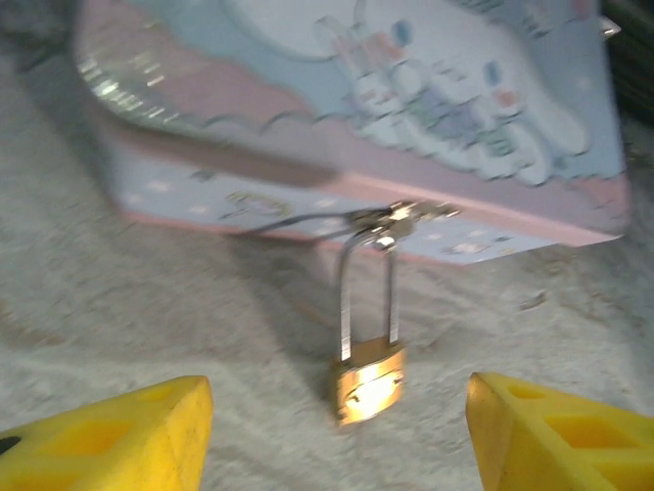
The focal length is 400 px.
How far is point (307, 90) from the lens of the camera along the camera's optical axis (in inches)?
3.54

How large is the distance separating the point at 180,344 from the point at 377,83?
0.339ft

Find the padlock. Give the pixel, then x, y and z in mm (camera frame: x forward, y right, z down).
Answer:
(368, 381), at (142, 13, 48)

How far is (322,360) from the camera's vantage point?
0.518ft

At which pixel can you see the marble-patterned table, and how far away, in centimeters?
(154, 307), 13.4 centimeters

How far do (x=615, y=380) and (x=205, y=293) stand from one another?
0.815 feet

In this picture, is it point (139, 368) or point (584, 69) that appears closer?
point (139, 368)

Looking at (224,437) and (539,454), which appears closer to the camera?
(539,454)

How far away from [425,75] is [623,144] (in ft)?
0.929

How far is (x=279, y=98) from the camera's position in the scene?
0.282 ft

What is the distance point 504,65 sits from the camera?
128 mm

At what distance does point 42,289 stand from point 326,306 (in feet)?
0.317

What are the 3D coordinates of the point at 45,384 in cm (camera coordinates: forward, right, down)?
(11.6, -8.4, 4.0)

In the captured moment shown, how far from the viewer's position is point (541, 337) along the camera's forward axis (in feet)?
0.718

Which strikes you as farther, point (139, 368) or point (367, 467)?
point (367, 467)

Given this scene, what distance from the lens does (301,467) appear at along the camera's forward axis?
0.477 ft

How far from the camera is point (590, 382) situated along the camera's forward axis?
0.230 metres

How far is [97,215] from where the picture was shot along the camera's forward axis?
132 millimetres

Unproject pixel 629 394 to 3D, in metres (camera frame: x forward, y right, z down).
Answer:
(0.246, 0.185, 0.092)
